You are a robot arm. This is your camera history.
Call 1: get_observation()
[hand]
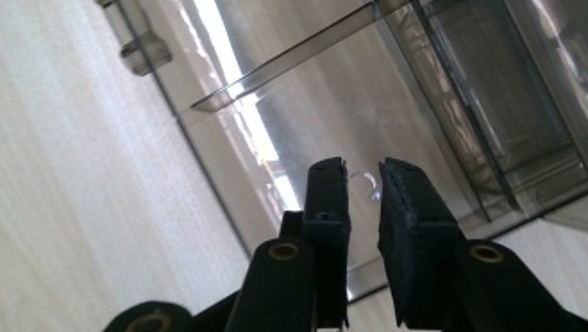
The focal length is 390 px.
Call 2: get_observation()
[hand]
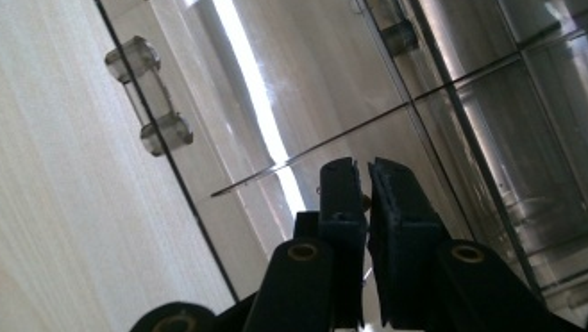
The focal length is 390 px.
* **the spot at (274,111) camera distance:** 16.0 cm.
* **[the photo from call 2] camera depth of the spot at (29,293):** 17.5 cm.
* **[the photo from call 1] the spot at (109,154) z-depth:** 17.3 cm.
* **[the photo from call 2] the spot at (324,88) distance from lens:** 15.7 cm.
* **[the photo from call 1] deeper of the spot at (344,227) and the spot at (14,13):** The spot at (14,13).
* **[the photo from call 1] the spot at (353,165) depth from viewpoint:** 16.4 cm.
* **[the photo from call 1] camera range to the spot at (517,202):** 15.7 cm.
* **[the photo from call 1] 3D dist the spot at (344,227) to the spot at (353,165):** 9.3 cm.
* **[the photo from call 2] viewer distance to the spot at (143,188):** 16.8 cm.
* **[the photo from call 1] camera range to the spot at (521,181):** 15.6 cm.
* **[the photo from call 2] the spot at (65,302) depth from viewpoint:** 17.3 cm.
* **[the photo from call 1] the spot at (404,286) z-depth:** 7.3 cm.
